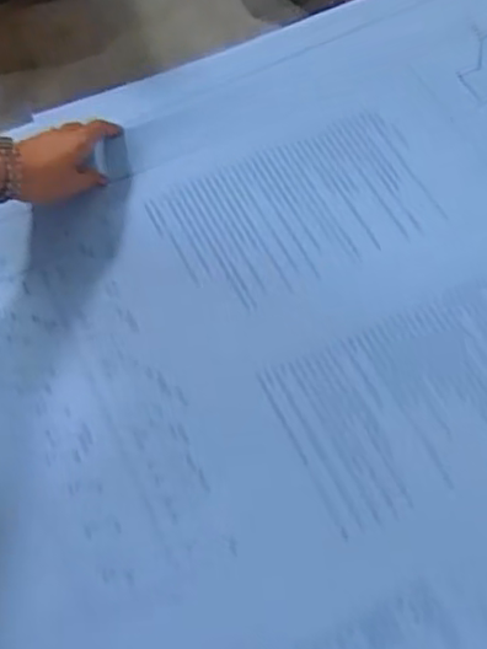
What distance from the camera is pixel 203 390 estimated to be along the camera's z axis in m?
0.66

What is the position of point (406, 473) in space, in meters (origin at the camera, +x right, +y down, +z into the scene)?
(0.128, 0.117, 0.634)

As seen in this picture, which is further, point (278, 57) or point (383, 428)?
point (278, 57)

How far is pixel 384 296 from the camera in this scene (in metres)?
0.70

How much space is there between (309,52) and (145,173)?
0.23m

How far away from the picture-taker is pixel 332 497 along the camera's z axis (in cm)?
62.5

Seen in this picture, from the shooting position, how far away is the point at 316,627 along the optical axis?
0.58m

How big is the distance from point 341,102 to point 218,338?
29.5cm

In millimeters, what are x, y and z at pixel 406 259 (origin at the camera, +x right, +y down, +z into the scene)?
(148, -59, 730)

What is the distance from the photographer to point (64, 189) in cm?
74.0

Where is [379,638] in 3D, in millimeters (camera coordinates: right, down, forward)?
(96, 223, 575)

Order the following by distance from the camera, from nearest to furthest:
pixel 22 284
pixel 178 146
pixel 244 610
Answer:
1. pixel 244 610
2. pixel 22 284
3. pixel 178 146

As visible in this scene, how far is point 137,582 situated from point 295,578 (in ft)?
0.38

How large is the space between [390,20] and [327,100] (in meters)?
0.13

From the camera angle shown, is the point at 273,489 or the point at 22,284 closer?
the point at 273,489

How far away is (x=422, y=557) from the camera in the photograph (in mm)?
605

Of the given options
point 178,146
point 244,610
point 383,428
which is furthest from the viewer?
point 178,146

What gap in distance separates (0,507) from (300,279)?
316mm

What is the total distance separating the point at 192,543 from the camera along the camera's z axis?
1.987 ft

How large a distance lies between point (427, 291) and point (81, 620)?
0.39 meters

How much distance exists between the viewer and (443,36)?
2.776 feet

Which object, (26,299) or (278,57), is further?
(278,57)

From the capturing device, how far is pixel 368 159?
30.64 inches
